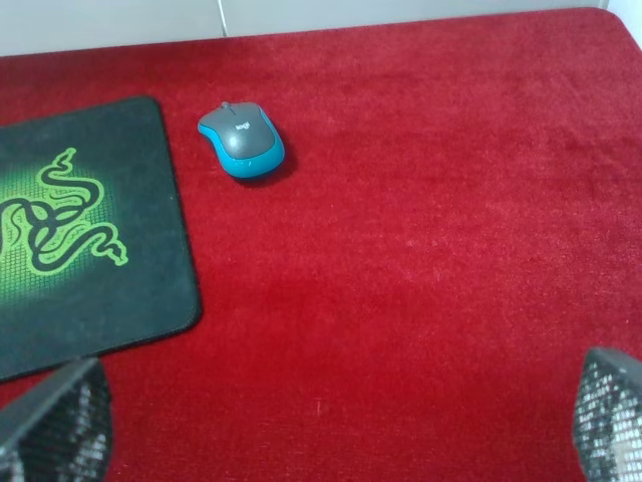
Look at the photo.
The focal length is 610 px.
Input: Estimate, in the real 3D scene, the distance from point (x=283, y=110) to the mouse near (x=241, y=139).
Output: About 8.4 cm, straight-line.
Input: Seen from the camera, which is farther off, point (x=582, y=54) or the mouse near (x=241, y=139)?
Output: Point (x=582, y=54), it's more distant.
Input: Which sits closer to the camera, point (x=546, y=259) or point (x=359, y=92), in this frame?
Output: That's point (x=546, y=259).
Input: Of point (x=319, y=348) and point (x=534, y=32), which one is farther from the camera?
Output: That's point (x=534, y=32).
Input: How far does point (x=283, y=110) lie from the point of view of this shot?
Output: Somewhere near 52.3 cm.
